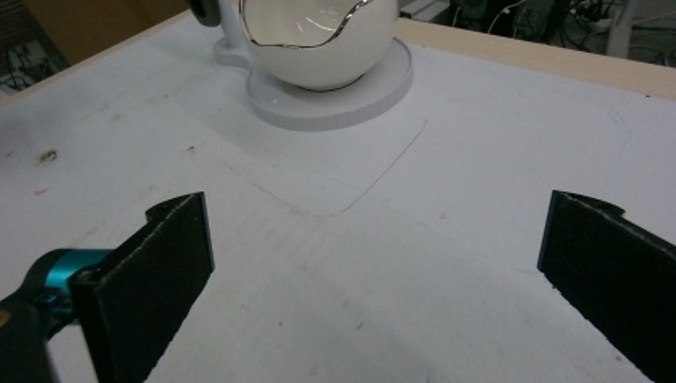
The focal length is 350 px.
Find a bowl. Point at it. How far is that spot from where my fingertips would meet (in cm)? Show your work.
Where the fingertips would meet: at (365, 211), depth ≈ 11.2 cm
Bowl: at (341, 27), depth ≈ 25.2 cm
Forward = object depth - fingertip depth = 25.2 - 11.2 = 14.0 cm
Right of the fingertips ≈ -0.6 cm
Down from the fingertips ≈ -12.6 cm
Straight-line distance = √(forward² + right² + down²) = √(14.0² + (-0.6)² + (-12.6)²) = 18.8 cm
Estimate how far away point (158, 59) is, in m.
0.456
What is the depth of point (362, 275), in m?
0.205
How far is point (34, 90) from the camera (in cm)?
49.5
